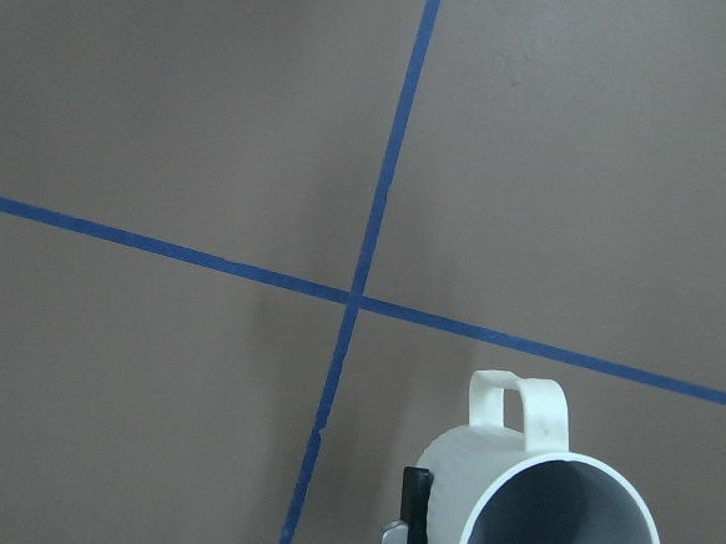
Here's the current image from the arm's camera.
The spot at <388, 533> appears at a camera distance of ten inches.
The spot at <721, 11> sits seventeen inches from the camera.
The range from the camera to the spot at <226, 493> is seventeen inches.
Looking through the camera, the spot at <155, 538> is about seventeen inches away.
distance from the spot at <155, 538> to the spot at <225, 250> is roughly nine inches
Along the camera's viewing axis, the spot at <205, 432> is seventeen inches out.
